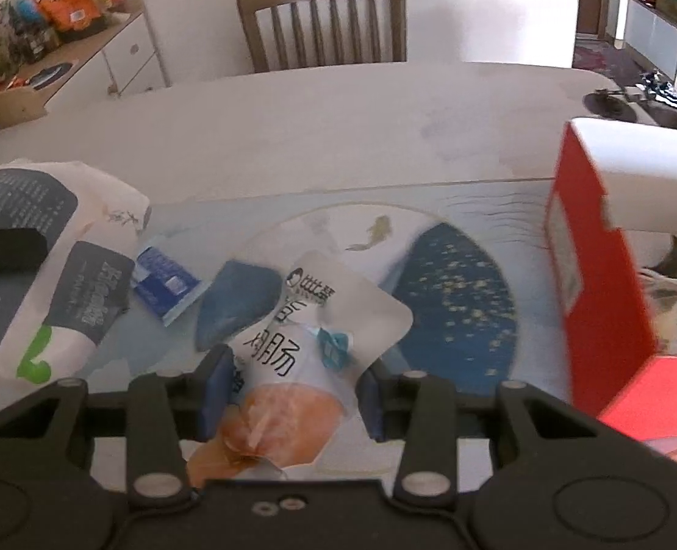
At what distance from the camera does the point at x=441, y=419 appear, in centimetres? 7.8cm
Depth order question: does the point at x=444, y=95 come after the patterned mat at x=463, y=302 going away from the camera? yes
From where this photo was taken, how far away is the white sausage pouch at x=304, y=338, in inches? 5.3in
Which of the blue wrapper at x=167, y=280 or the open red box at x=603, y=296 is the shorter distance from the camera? the open red box
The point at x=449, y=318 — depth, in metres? 0.329m
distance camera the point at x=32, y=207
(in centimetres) 15.7cm
